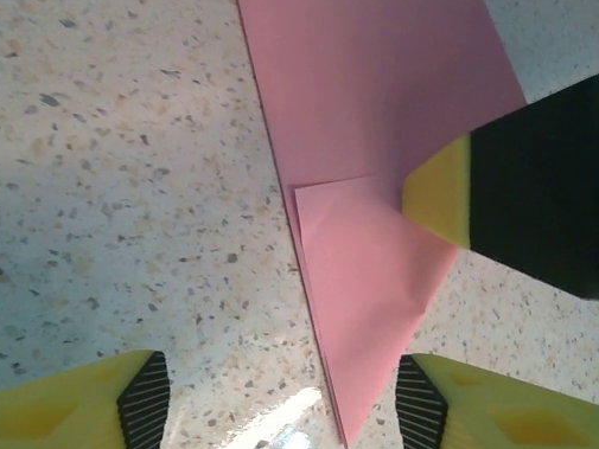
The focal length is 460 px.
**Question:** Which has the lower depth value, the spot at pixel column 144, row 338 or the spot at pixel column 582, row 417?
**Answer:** spot at pixel column 582, row 417

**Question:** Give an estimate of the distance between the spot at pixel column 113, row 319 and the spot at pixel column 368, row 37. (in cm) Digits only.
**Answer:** 16.0

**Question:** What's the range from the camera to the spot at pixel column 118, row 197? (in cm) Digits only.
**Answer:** 13.8

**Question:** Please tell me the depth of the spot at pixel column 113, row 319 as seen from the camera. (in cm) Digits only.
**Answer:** 13.2

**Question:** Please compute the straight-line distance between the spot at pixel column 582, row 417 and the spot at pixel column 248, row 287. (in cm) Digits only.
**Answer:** 10.7

